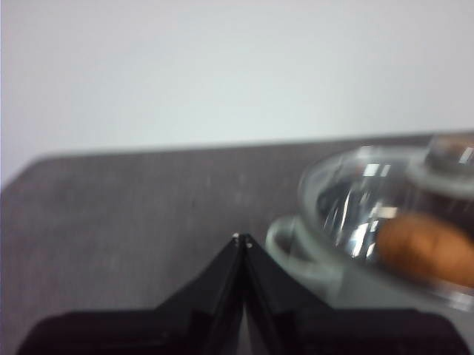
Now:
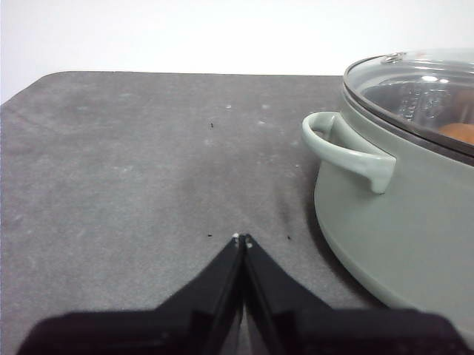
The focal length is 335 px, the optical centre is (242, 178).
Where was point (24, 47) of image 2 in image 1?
[13, 135]
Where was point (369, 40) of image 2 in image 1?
[332, 110]
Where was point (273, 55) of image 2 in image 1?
[247, 127]
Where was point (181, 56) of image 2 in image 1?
[163, 133]
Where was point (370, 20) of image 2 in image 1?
[330, 93]
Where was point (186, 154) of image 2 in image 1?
[170, 238]
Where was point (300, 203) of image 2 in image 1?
hidden
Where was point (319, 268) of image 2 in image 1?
out of view
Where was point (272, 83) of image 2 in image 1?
[247, 153]
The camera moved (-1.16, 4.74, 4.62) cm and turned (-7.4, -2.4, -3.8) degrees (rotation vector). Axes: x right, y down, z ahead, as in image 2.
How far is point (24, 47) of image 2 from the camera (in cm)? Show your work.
Match in image 1: (13, 135)
Lens distortion: small
With the camera's turn undone = (13, 135) rotated by (7.4, 2.4, 3.8) degrees = (32, 77)
Parallax in y = 77 - 47 = 30 px
Pixels from centre = 77 - 178 = -101 px
Depth = (focal length * move down - pixels from centre * move ahead) / parallax = (335 * 4.74 - (-101) * 4.62) / 30 = (1587.9 - (-466.62)) / 30 = 2054.52 / 30 = 68.5 cm
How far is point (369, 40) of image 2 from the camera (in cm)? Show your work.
Match in image 1: (332, 110)
Lens distortion: small
With the camera's turn undone = (332, 110) rotated by (7.4, 2.4, 3.8) degrees = (357, 69)
Parallax in y = 69 - 40 = 29 px
Pixels from centre = 69 - 178 = -109 px
Depth = (focal length * move down - pixels from centre * move ahead) / parallax = (335 * 4.74 - (-109) * 4.62) / 29 = (1587.9 - (-503.58)) / 29 = 2091.48 / 29 = 72.1 cm
